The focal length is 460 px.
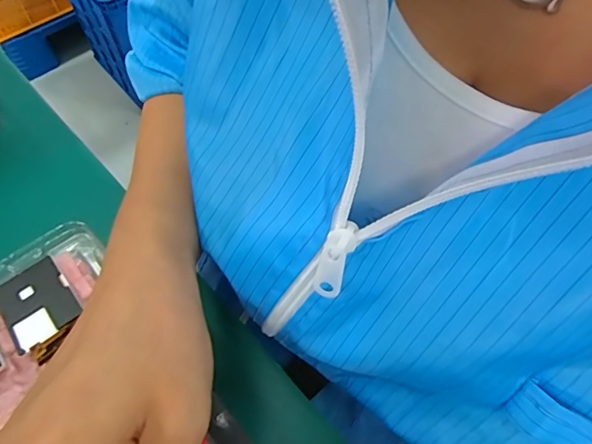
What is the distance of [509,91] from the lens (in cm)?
17.4

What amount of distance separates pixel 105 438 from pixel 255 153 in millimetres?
114

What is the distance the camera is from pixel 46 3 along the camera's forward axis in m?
1.392

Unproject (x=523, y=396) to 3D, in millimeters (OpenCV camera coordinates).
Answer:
(88, 68, 183)

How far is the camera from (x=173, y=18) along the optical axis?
0.259 m

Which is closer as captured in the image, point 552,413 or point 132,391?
point 132,391

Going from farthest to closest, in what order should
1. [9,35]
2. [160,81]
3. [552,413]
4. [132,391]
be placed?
[9,35]
[160,81]
[552,413]
[132,391]

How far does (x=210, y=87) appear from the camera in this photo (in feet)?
0.629

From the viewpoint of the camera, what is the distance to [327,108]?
163 millimetres

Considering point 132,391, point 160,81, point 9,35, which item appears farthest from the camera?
point 9,35

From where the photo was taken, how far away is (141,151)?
0.888 ft

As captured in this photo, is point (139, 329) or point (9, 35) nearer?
point (139, 329)

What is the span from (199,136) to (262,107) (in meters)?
0.039

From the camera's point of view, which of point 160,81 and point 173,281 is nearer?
point 173,281

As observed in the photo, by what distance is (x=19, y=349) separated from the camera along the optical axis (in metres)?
0.231

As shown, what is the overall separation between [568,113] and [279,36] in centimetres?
10.2

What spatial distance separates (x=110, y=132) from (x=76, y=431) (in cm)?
133.1

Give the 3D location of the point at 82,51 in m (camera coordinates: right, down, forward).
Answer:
(-0.725, -0.579, 1.543)

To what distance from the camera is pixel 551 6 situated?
0.151 m

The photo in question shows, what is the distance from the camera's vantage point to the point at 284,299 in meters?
0.196

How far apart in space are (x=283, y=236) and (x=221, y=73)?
0.071m

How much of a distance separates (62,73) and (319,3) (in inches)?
61.68

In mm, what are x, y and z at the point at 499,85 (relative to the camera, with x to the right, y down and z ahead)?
(78, -53, 176)
